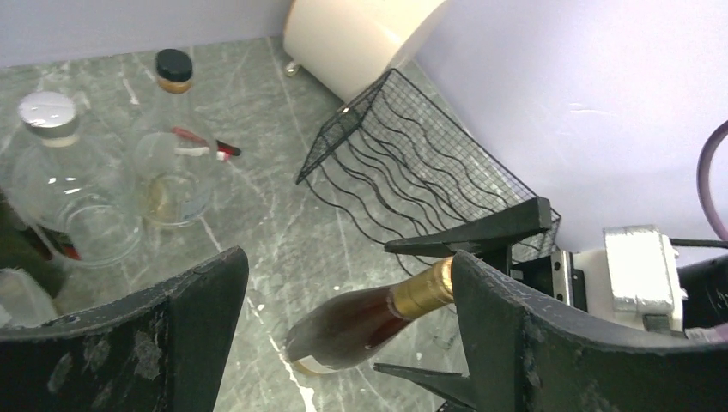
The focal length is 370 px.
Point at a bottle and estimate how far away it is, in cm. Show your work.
Location: (360, 322)
Edge pixels: (362, 289), (384, 345)
Apparent span = √((384 − 362)² + (345 − 289)²) = 60 px
True span ≈ 5.0 cm
Depth = focal length × true span ÷ apparent span = 370 × 5.0 ÷ 60 = 30.8 cm
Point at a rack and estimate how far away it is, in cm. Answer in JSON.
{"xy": [412, 172], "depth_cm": 71.3}
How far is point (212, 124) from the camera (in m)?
0.579
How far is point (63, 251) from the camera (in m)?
0.375
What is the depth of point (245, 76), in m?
0.649
